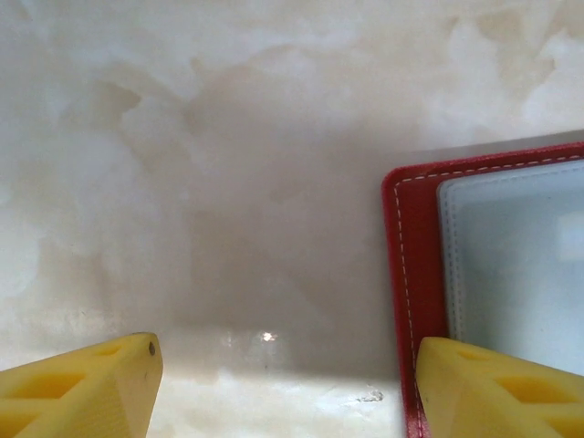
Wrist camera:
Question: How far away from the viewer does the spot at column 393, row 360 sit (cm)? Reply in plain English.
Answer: Maybe 10 centimetres.

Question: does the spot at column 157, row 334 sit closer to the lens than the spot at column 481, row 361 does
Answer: No.

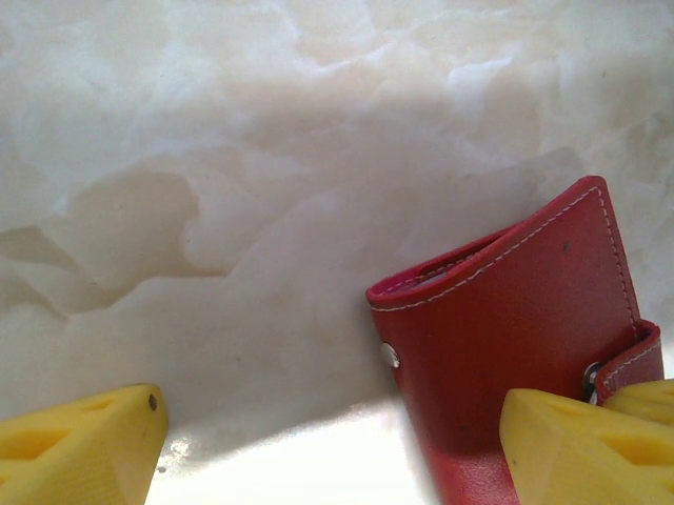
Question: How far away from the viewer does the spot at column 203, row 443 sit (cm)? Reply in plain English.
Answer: Maybe 10 centimetres.

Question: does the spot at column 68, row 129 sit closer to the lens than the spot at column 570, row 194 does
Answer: Yes.

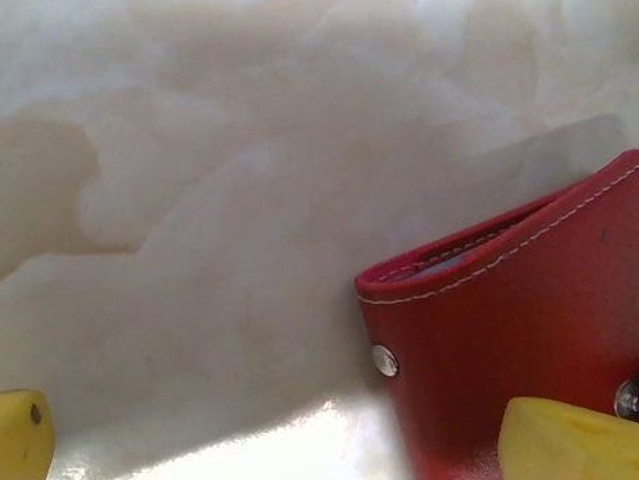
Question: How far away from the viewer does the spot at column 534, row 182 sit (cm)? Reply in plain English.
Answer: Maybe 13 centimetres.

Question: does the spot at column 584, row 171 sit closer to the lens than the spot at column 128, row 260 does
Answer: No.

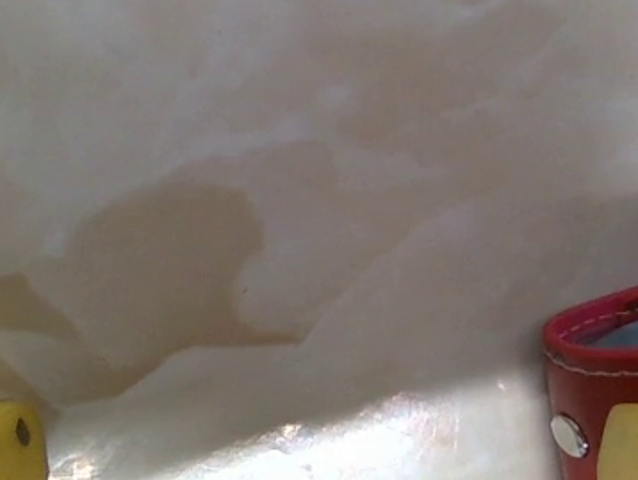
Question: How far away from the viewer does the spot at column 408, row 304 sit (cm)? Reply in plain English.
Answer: Maybe 11 centimetres.

